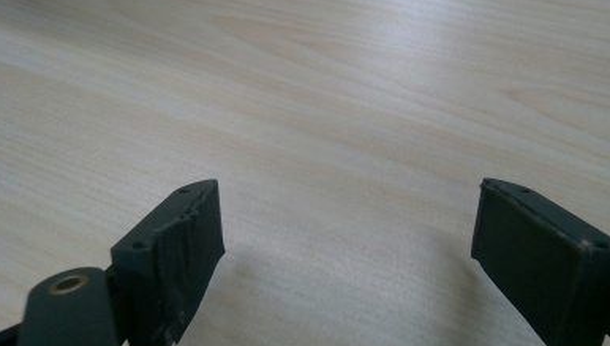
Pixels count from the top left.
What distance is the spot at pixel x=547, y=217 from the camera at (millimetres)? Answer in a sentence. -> The camera sees the spot at pixel x=547, y=217 at a depth of 67mm.
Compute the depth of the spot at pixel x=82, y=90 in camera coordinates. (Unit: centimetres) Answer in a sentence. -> Measured from the camera, the spot at pixel x=82, y=90 is 15.9cm away.
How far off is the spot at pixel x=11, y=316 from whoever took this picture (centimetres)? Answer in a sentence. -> The spot at pixel x=11, y=316 appears at a camera distance of 10.8cm.
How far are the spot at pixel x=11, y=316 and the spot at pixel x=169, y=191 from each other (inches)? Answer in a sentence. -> Going straight from the spot at pixel x=11, y=316 to the spot at pixel x=169, y=191 covers 2.3in.
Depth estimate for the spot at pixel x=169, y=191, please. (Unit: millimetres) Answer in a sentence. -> Measured from the camera, the spot at pixel x=169, y=191 is 130mm away.
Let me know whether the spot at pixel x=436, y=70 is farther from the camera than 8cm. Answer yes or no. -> Yes.
